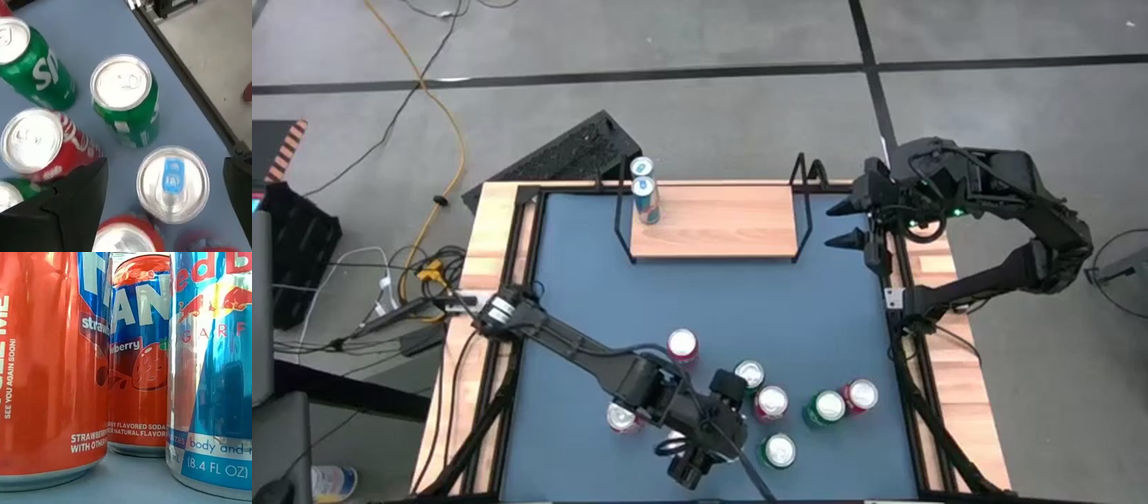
- L/R offset to the blue-tabbed silver can at (172, 183) from the tips? No need to be exact.
- right by 1 cm
- Looking through the gripper camera, what's the vertical distance between the gripper's aim line and the blue-tabbed silver can at (172, 183)? No need to be exact.
- down by 4 cm
- Project the fingertip-to-blue-tabbed silver can at (172, 183) vector onto the approach axis: how long is it? No need to be exact.
- 4 cm
